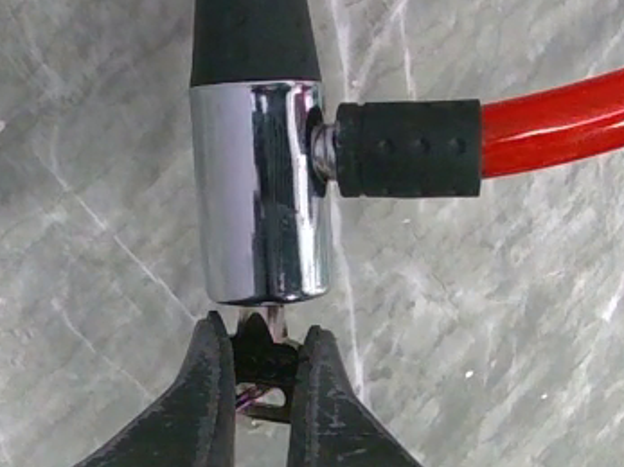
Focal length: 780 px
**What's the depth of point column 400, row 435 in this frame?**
26.2 centimeters

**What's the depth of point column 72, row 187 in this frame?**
18.2 centimeters

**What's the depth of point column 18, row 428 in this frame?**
19.3 centimeters

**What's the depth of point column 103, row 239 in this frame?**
18.9 centimeters

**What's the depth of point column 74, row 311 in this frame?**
19.1 centimeters

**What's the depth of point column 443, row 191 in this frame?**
13.7 centimeters

